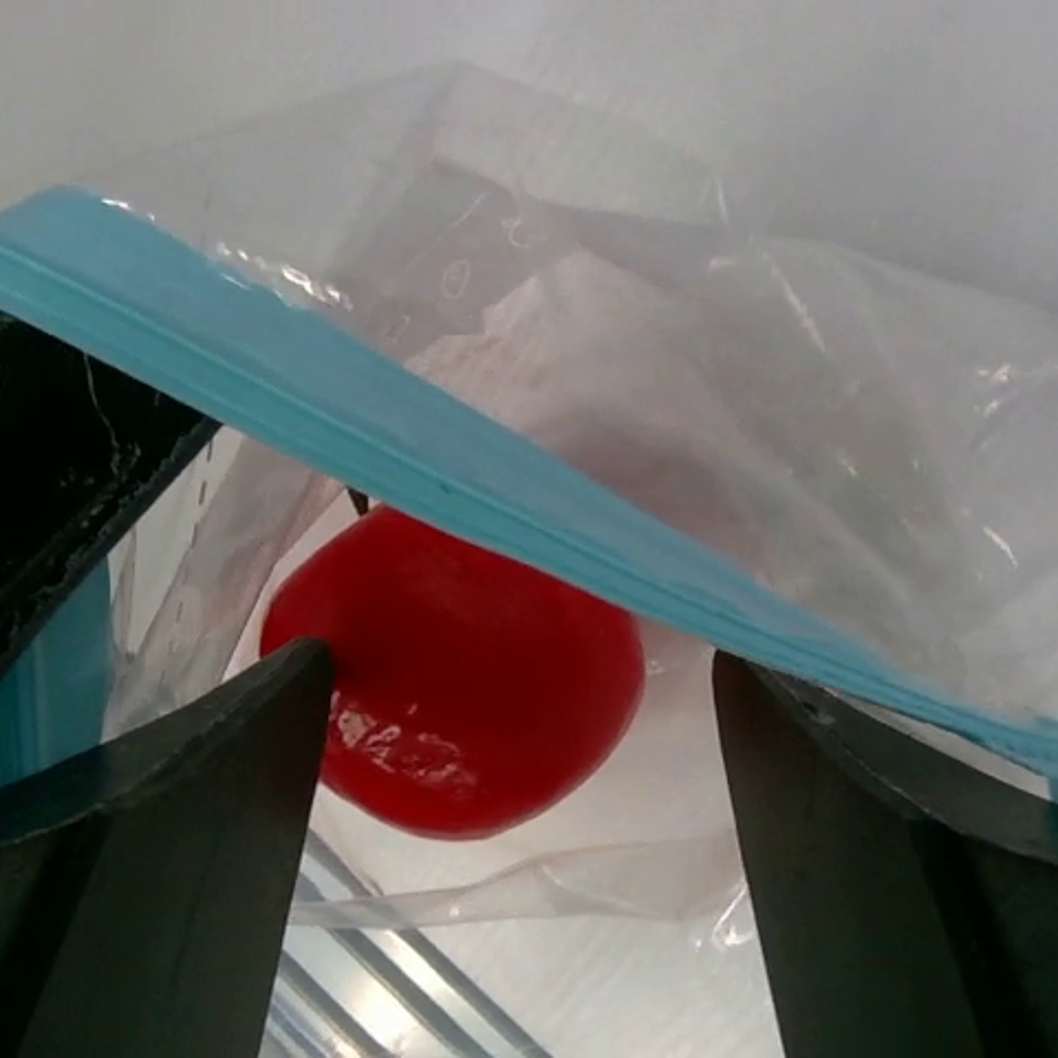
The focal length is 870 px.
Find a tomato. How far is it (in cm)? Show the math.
Location: (490, 682)
Opposite edges: (269, 605), (602, 762)
Size in the image = sqrt((602 - 269)^2 + (762 - 605)^2) = 368 px
Actual size: about 6.4 cm
Distance = focal length * actual size / size in the image = 870 * 6.4 / 368 = 15.1 cm
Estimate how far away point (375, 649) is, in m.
0.14
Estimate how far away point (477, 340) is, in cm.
21.1
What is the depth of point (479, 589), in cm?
14.3
